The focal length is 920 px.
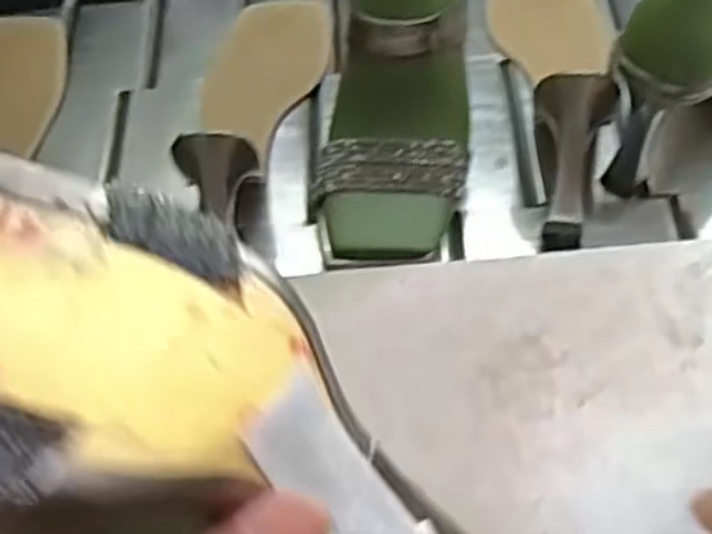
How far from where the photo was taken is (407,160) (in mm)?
505

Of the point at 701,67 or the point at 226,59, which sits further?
the point at 226,59

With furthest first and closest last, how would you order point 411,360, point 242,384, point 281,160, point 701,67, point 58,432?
point 281,160 > point 701,67 > point 411,360 > point 242,384 > point 58,432

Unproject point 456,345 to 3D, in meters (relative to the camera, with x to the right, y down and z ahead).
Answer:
(0.046, 0.036, 0.425)

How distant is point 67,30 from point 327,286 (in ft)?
1.111

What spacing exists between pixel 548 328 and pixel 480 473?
0.263 ft

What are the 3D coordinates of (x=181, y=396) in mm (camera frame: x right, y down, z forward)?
(-38, 28, 199)

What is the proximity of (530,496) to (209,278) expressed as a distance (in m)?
0.216

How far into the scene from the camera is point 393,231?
0.513m

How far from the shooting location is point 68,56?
2.090ft

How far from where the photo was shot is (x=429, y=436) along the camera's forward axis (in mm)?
396

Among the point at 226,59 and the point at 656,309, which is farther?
the point at 226,59

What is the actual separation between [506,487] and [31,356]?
24.4 centimetres

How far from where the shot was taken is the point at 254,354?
0.214 m

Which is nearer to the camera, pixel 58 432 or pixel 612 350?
pixel 58 432

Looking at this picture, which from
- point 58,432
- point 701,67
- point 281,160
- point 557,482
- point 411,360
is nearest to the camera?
point 58,432

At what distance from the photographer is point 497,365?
0.414 meters

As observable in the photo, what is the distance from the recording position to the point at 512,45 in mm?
617

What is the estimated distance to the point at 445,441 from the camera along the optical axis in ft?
1.295

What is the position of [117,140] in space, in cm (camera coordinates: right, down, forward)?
(-15.4, -8.1, 58.8)

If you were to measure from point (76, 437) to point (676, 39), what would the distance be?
0.373 meters

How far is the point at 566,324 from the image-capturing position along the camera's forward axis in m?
0.428

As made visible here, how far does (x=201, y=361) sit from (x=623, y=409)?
0.249 metres
